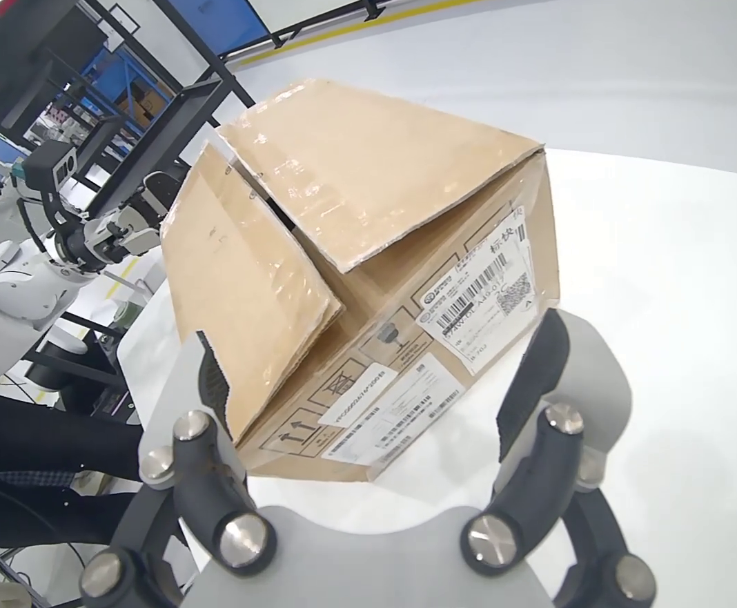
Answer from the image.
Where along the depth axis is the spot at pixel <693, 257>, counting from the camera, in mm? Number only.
236

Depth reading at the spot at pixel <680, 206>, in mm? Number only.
254

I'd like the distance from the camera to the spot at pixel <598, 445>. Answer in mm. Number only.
75

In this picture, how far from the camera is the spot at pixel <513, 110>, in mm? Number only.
1305

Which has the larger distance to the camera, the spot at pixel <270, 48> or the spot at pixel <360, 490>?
spot at pixel <270, 48>

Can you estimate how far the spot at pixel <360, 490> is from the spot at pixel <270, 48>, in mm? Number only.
4337

